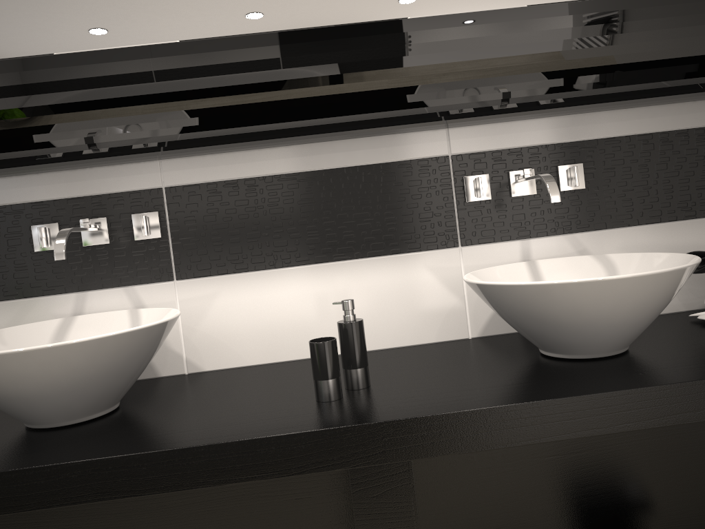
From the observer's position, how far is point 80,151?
1.64 metres

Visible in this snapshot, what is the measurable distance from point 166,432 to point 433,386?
1.91ft

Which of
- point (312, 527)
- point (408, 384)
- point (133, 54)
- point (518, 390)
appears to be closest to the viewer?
point (518, 390)

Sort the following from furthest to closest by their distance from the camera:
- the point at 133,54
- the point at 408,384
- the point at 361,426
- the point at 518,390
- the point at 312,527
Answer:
1. the point at 312,527
2. the point at 133,54
3. the point at 408,384
4. the point at 518,390
5. the point at 361,426

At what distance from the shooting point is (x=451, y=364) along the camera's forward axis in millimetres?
1558

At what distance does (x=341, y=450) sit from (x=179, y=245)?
89cm

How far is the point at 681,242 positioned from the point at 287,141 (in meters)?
1.24

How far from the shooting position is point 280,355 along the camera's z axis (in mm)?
1826

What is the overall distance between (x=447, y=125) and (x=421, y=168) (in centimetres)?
15

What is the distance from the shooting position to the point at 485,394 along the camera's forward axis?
1.28 meters

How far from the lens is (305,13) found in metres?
1.54

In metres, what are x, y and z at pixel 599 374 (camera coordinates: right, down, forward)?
(0.54, 0.28, 1.32)

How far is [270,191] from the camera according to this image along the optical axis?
181 centimetres

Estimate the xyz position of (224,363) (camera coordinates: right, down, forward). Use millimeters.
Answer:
(-383, 354, 1820)

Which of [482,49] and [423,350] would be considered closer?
[482,49]

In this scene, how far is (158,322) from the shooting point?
1.40 metres

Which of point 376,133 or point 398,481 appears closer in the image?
point 398,481

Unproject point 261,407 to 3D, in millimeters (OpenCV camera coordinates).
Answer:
(-205, 366, 1372)

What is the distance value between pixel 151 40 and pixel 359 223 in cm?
75

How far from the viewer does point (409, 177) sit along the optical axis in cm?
183

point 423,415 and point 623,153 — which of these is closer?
point 423,415

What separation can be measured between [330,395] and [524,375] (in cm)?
44

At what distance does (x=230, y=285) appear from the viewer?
1814 mm
